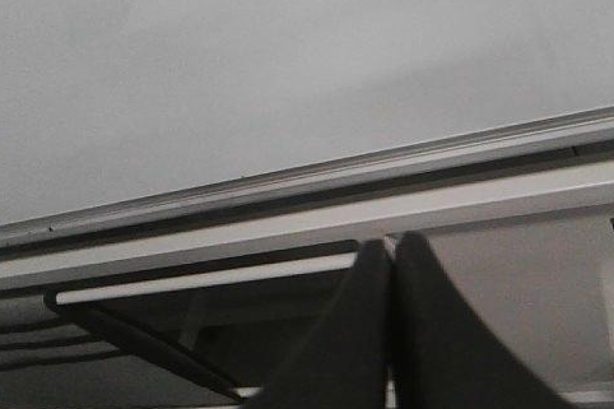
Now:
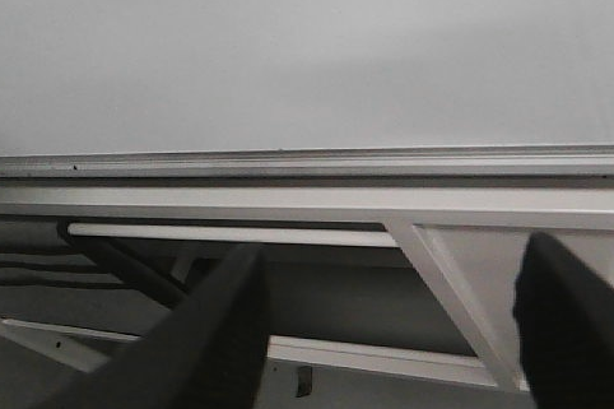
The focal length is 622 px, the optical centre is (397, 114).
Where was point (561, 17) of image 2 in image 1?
out of view
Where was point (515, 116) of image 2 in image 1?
[452, 105]
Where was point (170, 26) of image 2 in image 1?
[112, 64]
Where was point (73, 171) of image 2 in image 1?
[49, 233]
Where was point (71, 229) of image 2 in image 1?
[59, 299]
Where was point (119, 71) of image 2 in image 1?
[73, 119]
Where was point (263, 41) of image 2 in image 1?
[202, 66]
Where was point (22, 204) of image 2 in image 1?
[5, 277]
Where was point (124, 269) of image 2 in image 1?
[117, 335]
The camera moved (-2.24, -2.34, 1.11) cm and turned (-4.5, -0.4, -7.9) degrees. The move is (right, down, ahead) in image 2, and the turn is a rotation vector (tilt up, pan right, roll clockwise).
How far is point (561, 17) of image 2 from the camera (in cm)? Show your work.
Match in image 1: out of view, so can't triangulate
Estimated depth ≈ 22.2 cm
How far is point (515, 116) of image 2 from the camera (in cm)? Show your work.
Match in image 1: (452, 105)
Lens distortion: small
Corrected for the turn = (452, 105) rotated by (4.5, 0.4, 7.9) degrees = (461, 64)
Shift in x = 461 − 515 = -54 px
Pixels from centre = 461 − 397 = 64 px
Depth = (focal length × move right − pixels from centre × move ahead) / shift = (622 × (-2.24) − 64 × 1.11) / (-54) = (-1393.28 − 71.04) / (-54) = -1464.32 / (-54) = 27.1 cm
